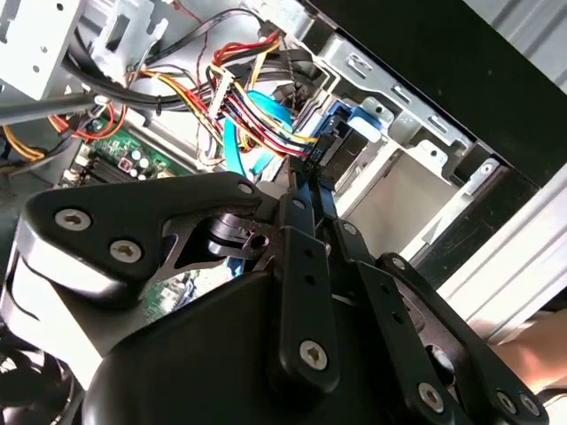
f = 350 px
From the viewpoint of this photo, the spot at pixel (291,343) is 0.064 m away.
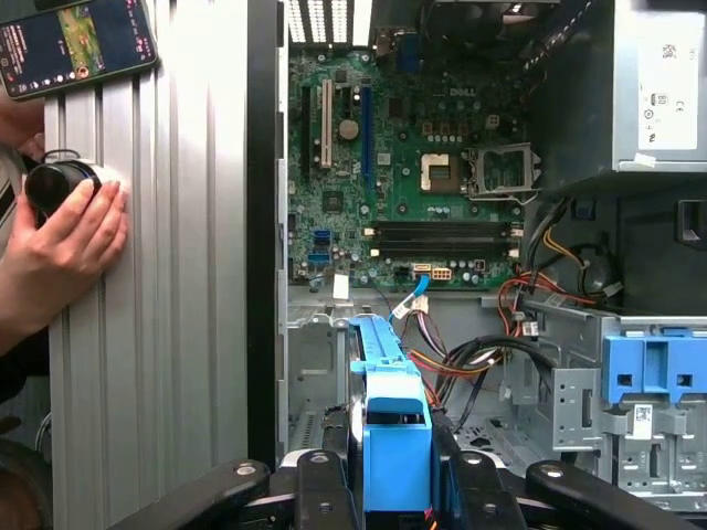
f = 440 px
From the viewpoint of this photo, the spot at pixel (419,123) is 0.448 m away.
